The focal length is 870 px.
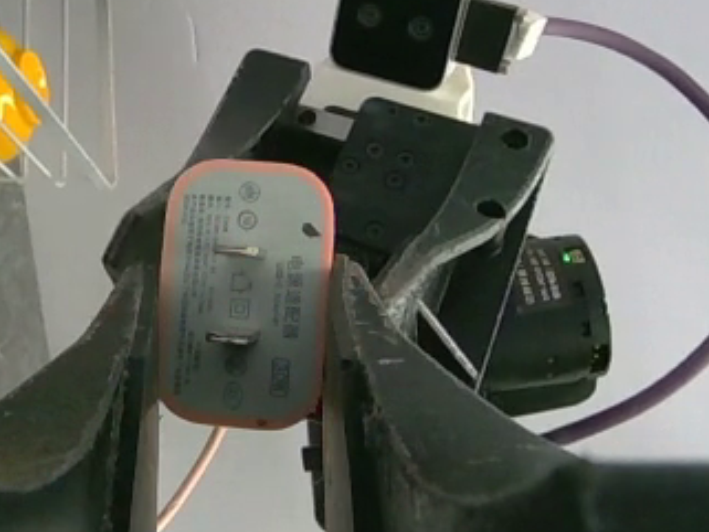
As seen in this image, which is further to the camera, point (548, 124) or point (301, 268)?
point (548, 124)

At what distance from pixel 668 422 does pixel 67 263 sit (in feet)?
1.864

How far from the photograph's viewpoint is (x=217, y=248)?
13.5 cm

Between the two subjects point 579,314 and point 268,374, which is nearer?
point 268,374

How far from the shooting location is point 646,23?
78.9 centimetres

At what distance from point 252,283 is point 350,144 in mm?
141

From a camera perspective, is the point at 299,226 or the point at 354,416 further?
the point at 299,226

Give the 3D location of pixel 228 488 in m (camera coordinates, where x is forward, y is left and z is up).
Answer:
(0.829, 0.120, -0.208)

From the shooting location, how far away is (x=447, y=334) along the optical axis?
0.247 m

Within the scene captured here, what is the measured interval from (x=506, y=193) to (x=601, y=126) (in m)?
0.583

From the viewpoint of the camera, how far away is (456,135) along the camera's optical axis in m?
0.269

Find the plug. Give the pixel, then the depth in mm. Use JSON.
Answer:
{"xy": [252, 321], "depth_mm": 134}

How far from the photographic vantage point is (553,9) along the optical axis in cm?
78.5

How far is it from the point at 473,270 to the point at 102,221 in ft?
1.963

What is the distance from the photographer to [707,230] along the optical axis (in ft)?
2.632

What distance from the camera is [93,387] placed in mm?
91

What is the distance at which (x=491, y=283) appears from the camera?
0.253 m

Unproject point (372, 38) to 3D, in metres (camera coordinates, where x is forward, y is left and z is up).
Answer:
(0.295, -0.006, 0.078)
